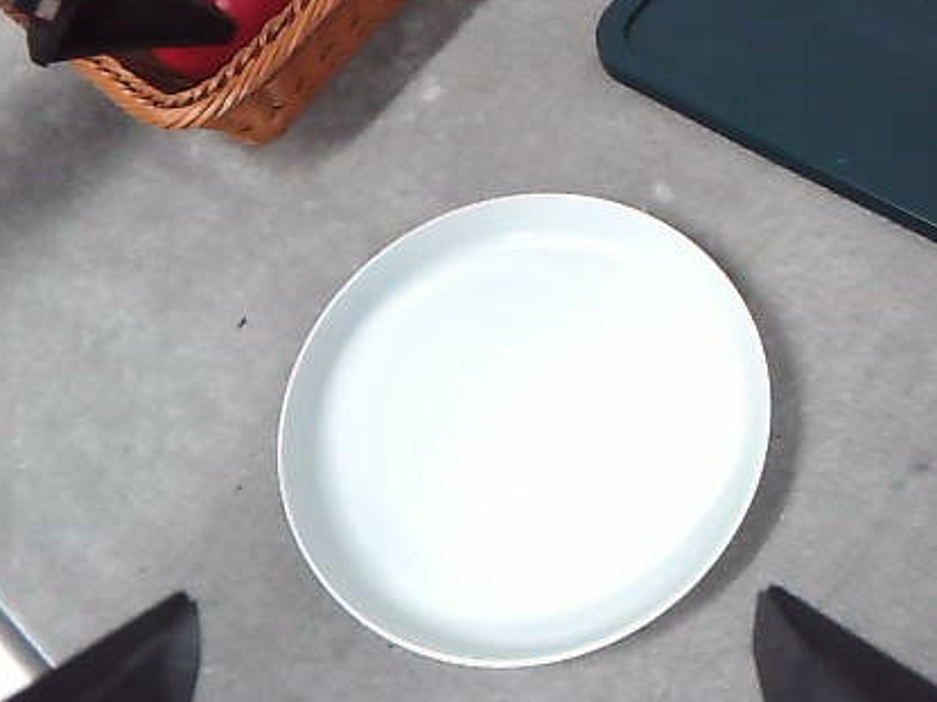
Does the TCP fall short of the round white plate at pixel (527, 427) after 40 cm along its heading? Answer yes or no. -> No
From the jaws, how far left or right is the round white plate? Roughly is fine. -> 2 cm to the right
